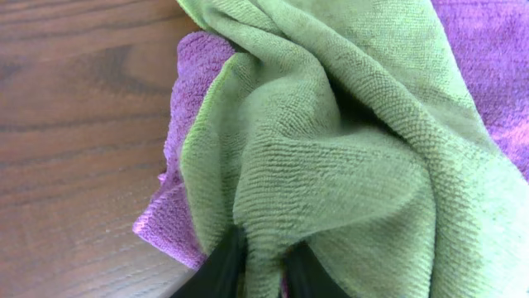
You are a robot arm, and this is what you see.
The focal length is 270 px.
1. Could you work out the full three-part move from my fingertips to the purple cloth at pixel x=485, y=24? Answer in cm.
right 15.2; up 7.2; forward 13.0
